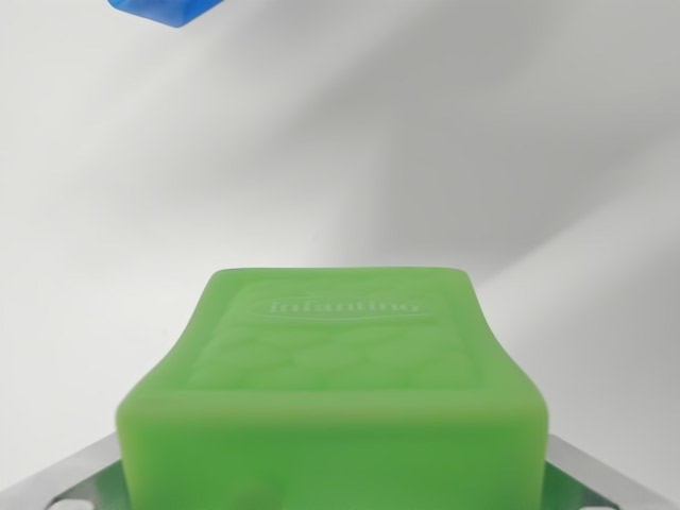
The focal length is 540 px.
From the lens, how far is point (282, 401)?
7.6 centimetres

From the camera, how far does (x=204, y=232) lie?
198 mm

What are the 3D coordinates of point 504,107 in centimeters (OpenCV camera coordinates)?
(5.3, -5.1, 18.4)

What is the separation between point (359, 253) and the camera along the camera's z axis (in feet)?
0.655

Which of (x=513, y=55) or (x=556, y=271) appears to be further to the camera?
(x=556, y=271)

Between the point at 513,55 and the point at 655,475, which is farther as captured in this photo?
the point at 655,475

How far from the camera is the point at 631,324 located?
8.15 inches

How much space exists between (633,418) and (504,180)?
11.4 centimetres

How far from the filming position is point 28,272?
20.4cm

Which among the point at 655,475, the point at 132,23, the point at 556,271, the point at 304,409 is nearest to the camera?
the point at 304,409

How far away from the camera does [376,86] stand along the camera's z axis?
182 millimetres

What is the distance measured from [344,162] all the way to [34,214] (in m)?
0.114

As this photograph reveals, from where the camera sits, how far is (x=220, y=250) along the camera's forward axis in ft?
0.656

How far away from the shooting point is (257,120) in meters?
0.186

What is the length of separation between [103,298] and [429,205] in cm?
12.8

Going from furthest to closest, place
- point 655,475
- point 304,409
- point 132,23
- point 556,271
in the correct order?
1. point 655,475
2. point 556,271
3. point 132,23
4. point 304,409

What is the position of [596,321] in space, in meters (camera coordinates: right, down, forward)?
(0.095, 0.025, 0.207)

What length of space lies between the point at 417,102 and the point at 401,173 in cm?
2.5

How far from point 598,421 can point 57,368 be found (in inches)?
8.58

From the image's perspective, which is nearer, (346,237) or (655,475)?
(346,237)

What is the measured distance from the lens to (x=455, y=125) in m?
0.186

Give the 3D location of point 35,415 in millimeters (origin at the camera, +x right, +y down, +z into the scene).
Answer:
(-128, 65, 222)

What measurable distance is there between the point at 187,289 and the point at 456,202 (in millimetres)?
106
